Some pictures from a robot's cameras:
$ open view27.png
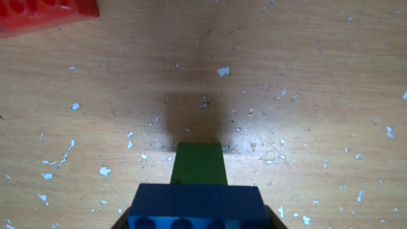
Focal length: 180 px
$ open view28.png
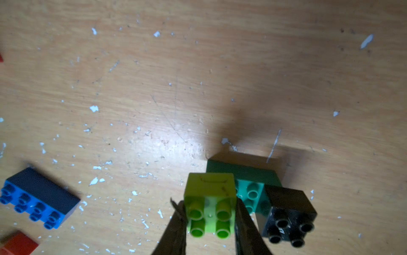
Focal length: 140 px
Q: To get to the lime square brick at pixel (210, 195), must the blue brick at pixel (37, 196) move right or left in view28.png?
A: right
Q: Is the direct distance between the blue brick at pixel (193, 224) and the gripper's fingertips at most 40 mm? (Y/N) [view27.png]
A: Y
